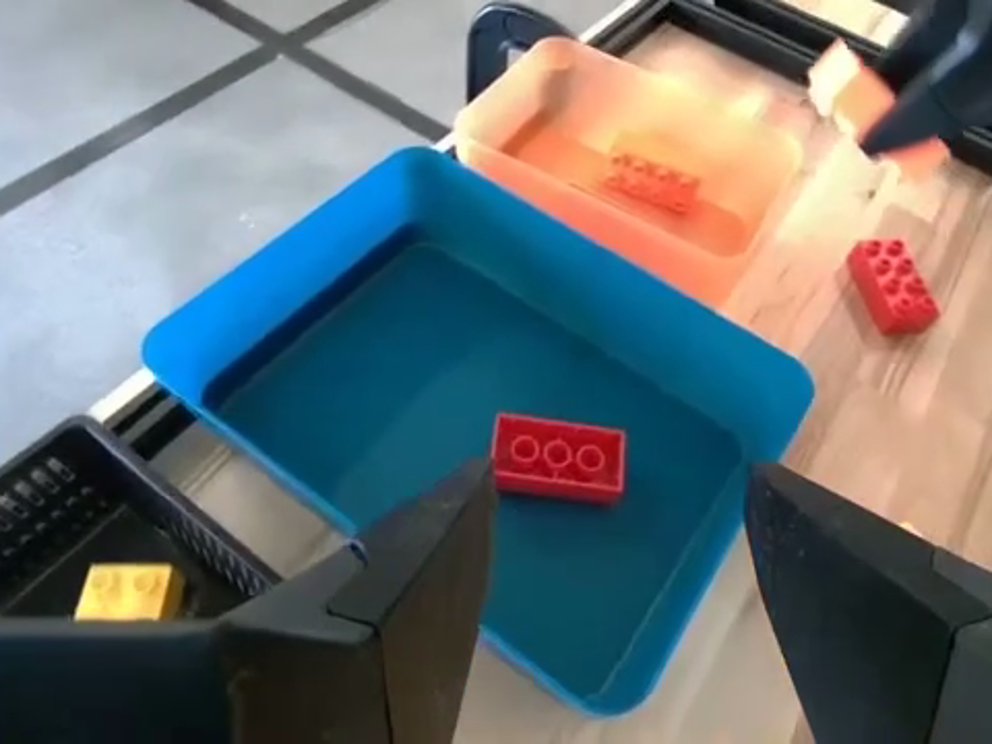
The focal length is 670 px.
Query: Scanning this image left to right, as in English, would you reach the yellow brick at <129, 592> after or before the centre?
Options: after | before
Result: before
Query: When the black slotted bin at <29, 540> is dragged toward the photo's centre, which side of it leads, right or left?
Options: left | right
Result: right
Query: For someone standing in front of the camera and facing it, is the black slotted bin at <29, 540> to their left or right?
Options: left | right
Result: right
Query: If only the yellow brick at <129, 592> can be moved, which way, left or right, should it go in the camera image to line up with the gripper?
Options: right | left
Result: right
